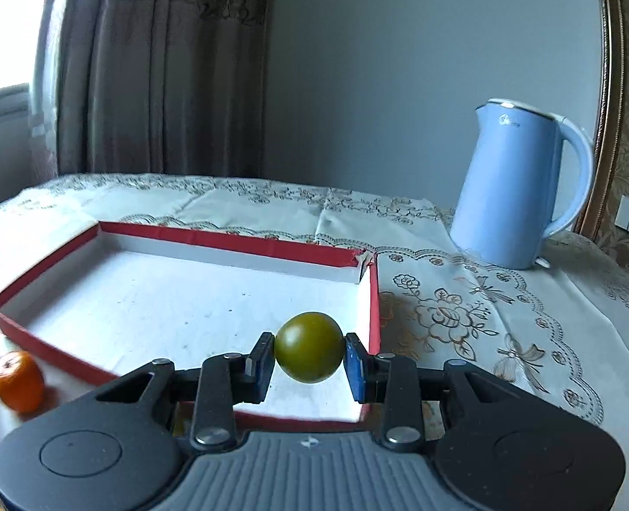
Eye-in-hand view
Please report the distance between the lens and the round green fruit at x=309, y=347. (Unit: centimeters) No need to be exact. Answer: 12
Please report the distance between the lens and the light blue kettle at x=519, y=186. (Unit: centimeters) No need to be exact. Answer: 37
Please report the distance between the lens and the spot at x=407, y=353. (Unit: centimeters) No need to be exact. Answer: 24
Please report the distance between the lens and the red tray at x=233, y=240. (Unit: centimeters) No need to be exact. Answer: 32
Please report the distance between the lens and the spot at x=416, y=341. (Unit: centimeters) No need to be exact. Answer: 26
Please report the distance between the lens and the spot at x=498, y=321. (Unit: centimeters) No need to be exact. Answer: 28
